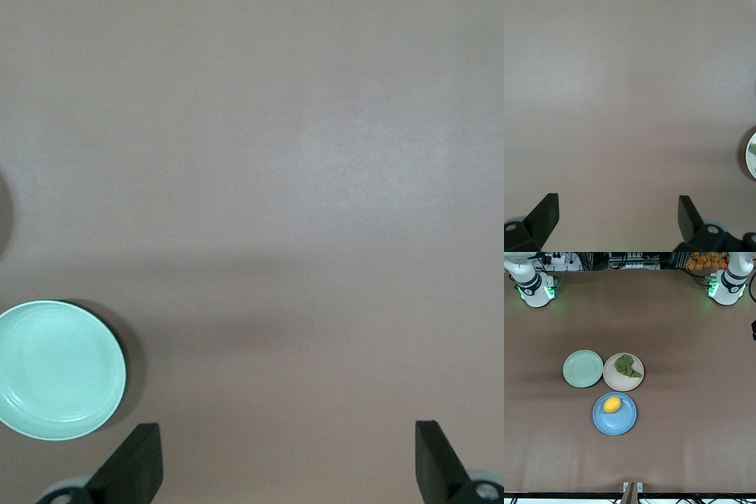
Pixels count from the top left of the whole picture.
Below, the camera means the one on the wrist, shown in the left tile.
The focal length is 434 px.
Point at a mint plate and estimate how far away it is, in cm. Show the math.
Location: (50, 369)
Edge pixels: (51, 299), (51, 441)
Apparent span = 441 − 299 = 142 px
Actual span ≈ 20.0 cm
Distance from the camera = focal length × actual span / apparent span = 434 × 20.0 / 142 = 61.1 cm
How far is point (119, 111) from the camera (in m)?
0.554
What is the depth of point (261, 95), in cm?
55.6
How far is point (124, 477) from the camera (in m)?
0.120
